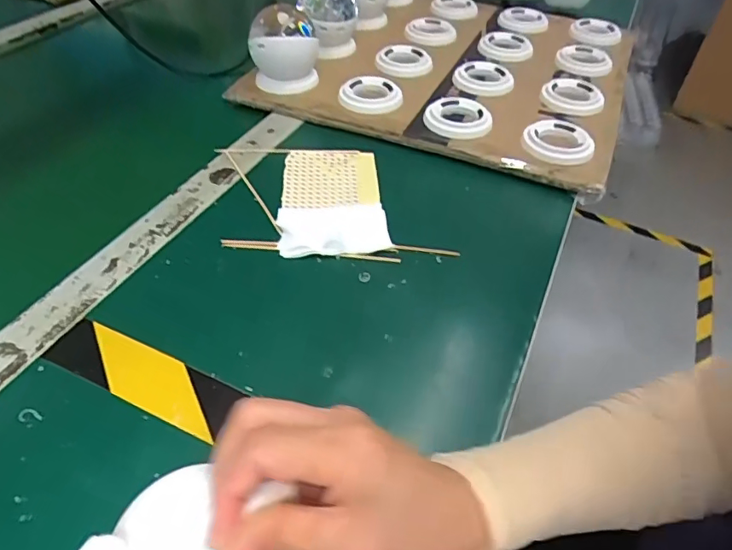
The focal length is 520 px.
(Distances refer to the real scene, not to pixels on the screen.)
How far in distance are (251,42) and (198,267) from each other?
31.3 centimetres

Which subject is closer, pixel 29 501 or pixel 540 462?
pixel 540 462

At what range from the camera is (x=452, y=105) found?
59.4cm

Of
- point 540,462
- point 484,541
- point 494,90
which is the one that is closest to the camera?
point 484,541

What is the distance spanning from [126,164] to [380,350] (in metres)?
0.559

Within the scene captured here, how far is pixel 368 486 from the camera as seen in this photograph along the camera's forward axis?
197 millimetres

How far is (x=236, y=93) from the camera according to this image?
2.051ft

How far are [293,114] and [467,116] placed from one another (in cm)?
20.1

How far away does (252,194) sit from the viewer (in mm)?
489

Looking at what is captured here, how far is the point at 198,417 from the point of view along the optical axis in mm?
325

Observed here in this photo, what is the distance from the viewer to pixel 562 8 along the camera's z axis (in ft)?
3.149

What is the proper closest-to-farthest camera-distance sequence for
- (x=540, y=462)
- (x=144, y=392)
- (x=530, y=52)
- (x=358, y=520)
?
(x=358, y=520), (x=540, y=462), (x=144, y=392), (x=530, y=52)

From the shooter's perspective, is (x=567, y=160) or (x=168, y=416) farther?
(x=567, y=160)

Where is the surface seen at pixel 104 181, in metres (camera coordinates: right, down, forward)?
(-0.402, -0.144, 0.798)

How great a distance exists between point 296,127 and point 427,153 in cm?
15.7

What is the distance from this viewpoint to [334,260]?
0.429 m

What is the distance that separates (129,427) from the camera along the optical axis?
321mm

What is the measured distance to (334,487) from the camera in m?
0.197

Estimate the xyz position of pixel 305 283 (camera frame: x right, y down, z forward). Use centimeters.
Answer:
(-4.9, 0.6, 41.4)

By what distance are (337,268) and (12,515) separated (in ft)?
0.850

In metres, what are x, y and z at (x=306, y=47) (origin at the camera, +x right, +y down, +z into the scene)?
(-0.067, -0.257, 0.587)

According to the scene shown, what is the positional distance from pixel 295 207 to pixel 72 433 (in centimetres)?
25.0

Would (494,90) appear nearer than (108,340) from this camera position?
No
